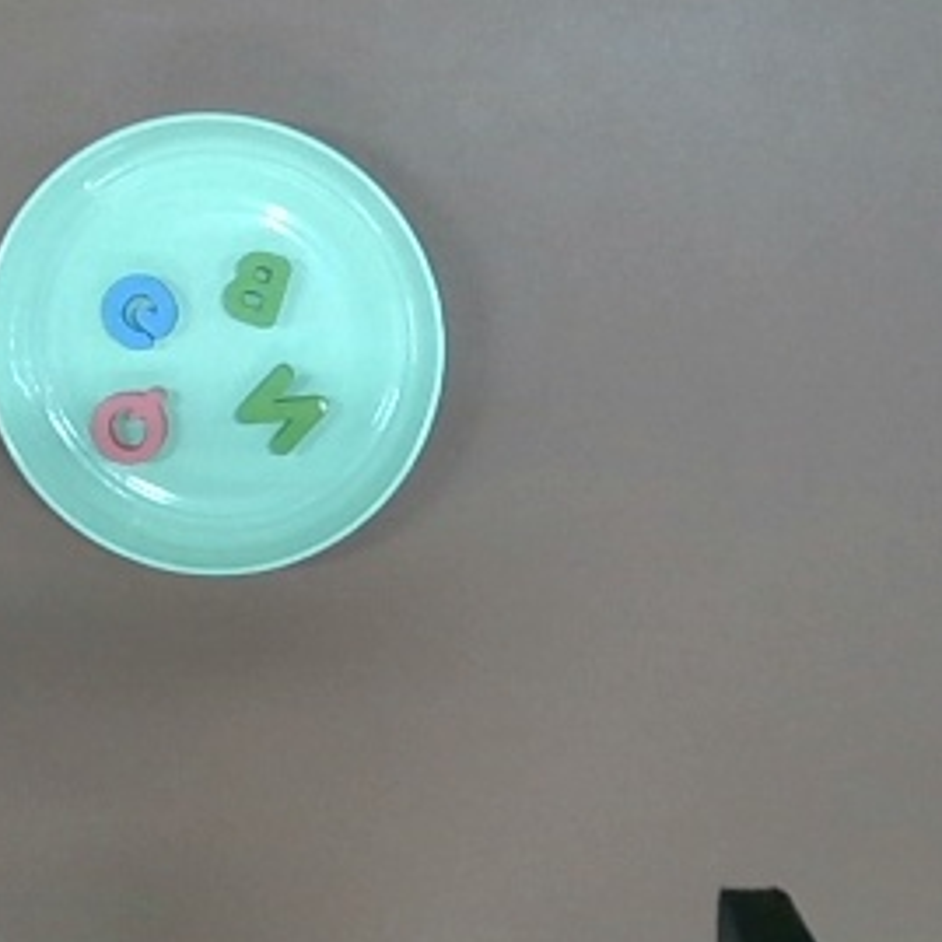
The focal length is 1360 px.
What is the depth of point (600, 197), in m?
0.590
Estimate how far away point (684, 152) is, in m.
0.587
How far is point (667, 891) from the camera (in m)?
0.641
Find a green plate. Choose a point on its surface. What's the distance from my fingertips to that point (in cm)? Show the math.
Where the fingertips would meet: at (317, 915), depth ≈ 16.4 cm
Green plate: at (208, 327), depth ≈ 59.7 cm
Ahead = object depth - fingertip depth = 59.7 - 16.4 = 43.3 cm
Right of the fingertips ≈ -7.6 cm
Down from the fingertips ≈ -10.1 cm
Distance = √(ahead² + right² + down²) = √(43.3² + (-7.6)² + (-10.1)²) = 45.1 cm
